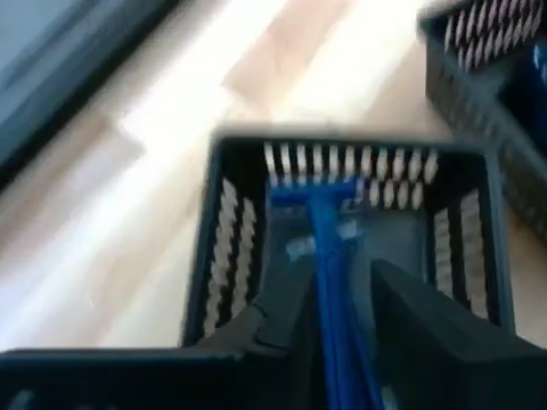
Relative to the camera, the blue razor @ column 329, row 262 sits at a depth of 0.159 meters.
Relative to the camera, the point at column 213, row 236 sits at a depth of 0.145 meters.
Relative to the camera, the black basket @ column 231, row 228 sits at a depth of 0.162 meters.
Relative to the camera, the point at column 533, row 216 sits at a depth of 0.162 meters.
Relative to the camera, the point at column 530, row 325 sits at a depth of 0.164 meters.
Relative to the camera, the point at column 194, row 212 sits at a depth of 0.205 meters.
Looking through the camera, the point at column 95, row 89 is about 0.233 meters away.
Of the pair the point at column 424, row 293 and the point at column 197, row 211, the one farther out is the point at column 197, row 211.
